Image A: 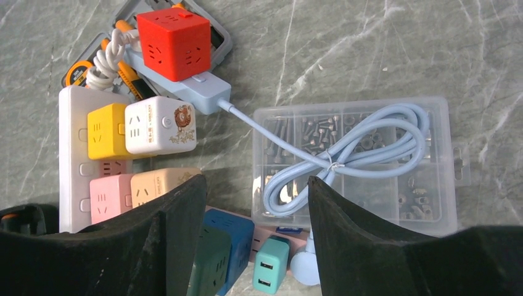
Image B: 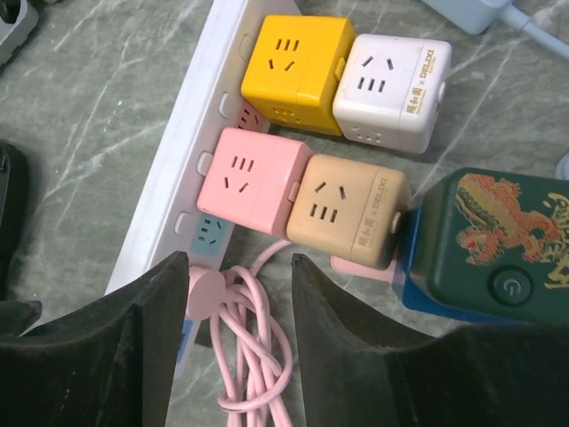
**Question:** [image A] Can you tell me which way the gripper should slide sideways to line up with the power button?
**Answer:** left

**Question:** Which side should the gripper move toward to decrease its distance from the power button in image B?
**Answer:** right

